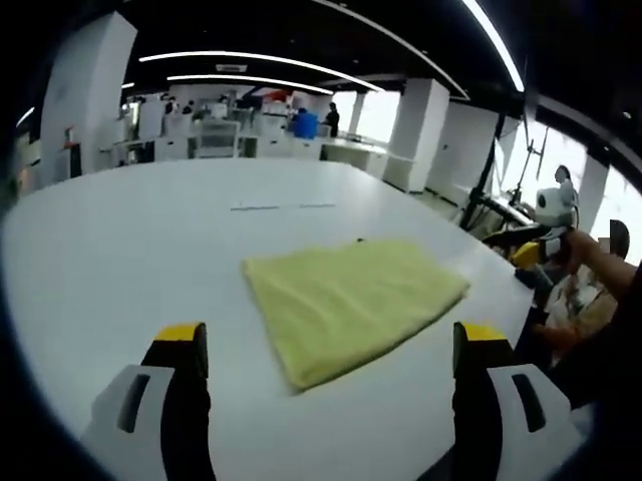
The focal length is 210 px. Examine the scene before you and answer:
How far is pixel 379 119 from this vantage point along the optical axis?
5.20m

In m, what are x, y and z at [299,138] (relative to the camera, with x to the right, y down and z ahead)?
(-0.352, -1.134, 2.314)

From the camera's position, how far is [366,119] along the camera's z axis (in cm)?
553.8

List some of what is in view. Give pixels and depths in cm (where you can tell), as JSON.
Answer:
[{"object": "white table", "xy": [110, 241]}, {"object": "yellow garment", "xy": [351, 301], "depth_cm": 28.9}]

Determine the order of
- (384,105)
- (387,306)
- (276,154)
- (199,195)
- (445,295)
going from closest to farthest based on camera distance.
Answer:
(387,306) → (445,295) → (199,195) → (276,154) → (384,105)

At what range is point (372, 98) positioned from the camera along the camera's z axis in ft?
17.35

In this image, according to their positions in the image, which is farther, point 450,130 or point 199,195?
point 450,130

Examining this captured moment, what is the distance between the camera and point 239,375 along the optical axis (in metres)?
0.16

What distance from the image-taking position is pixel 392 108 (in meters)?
4.84

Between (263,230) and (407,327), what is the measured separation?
0.31m

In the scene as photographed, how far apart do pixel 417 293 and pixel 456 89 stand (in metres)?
5.14

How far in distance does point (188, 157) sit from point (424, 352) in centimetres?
239.7

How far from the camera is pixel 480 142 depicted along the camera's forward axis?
349.5 centimetres

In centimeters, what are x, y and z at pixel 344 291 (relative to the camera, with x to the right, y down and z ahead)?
(2.2, 8.2, 30.3)

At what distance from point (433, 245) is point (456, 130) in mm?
5019

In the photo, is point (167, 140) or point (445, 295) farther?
point (167, 140)

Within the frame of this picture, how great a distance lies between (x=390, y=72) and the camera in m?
3.85

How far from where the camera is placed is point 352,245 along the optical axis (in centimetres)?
42.3
